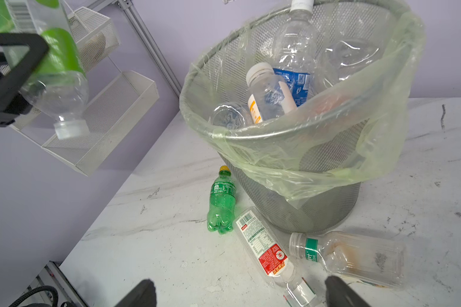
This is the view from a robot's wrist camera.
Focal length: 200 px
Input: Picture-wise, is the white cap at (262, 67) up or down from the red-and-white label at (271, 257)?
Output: Up
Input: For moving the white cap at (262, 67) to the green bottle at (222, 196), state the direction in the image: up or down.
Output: Down
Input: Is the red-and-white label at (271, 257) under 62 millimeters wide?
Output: Yes
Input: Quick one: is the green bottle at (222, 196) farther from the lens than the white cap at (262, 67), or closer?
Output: Farther
